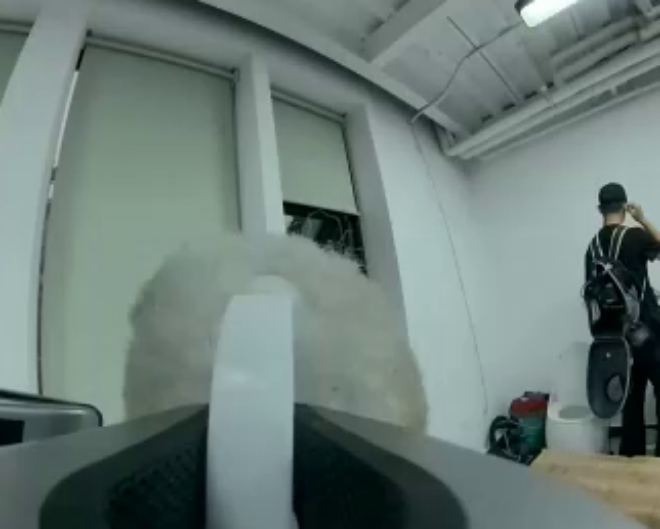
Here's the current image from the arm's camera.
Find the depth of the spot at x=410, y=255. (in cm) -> 189.5 centimetres from the camera.
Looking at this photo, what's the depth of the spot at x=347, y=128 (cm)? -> Roughly 209.7 centimetres from the viewpoint.
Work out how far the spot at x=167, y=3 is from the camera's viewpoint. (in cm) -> Roughly 114.2 centimetres from the viewpoint.
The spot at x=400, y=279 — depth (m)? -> Around 1.767 metres.
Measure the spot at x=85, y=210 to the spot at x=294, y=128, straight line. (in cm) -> It comes to 128.8 centimetres.
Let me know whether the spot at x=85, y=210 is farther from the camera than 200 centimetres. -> No
